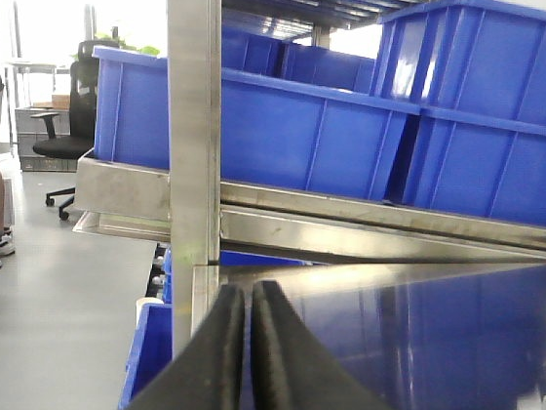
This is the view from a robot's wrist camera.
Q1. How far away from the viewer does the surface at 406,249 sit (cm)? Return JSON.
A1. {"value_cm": 70.0}

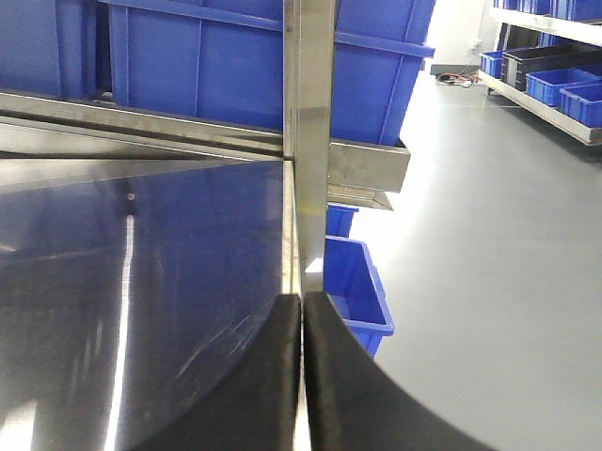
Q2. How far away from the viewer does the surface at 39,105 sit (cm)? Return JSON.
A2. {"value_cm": 65.8}

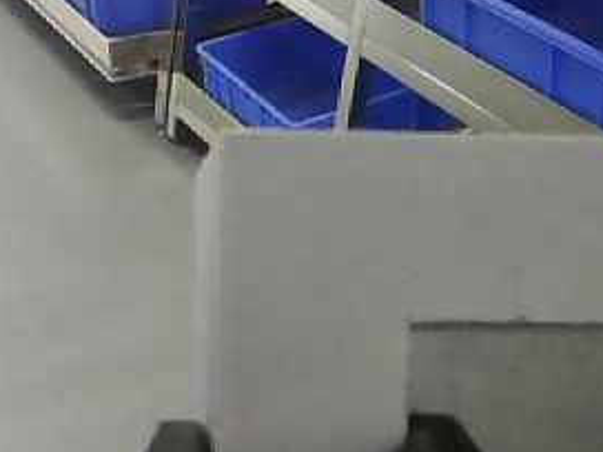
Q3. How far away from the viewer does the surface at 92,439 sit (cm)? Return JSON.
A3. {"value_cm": 161.8}

